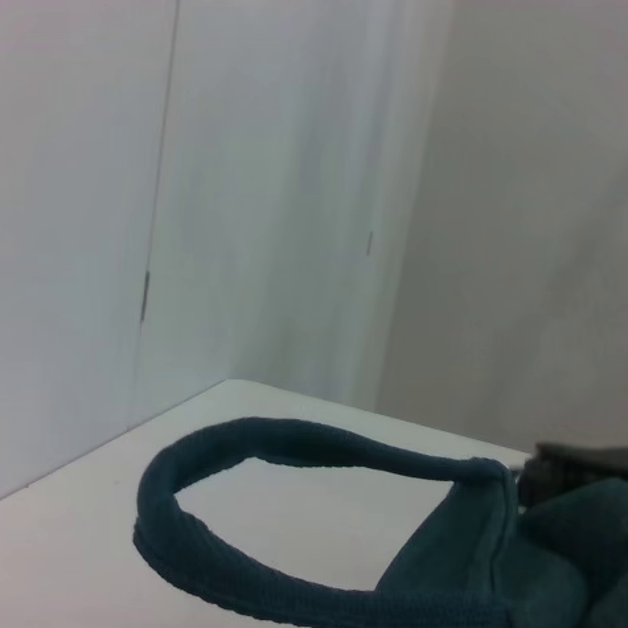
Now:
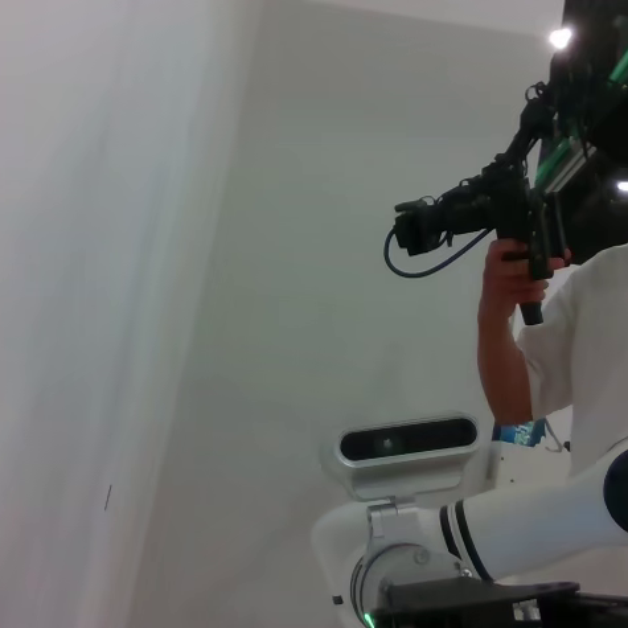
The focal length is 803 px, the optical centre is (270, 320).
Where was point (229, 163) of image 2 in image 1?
out of view
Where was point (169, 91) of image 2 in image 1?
out of view
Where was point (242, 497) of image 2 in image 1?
[500, 243]
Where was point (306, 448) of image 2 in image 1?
[572, 190]
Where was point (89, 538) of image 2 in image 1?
[355, 281]
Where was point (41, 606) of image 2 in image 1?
[320, 340]
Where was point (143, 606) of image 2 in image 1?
[401, 344]
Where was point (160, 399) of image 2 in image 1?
[415, 145]
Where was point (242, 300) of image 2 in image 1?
[502, 28]
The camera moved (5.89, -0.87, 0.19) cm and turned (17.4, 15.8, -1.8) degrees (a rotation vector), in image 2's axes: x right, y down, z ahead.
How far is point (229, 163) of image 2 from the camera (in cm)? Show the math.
In image 1: out of view, so can't triangulate
Estimated depth ≈ 184.9 cm
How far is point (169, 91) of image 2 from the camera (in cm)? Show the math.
In image 1: out of view, so can't triangulate
Estimated depth ≈ 131.0 cm
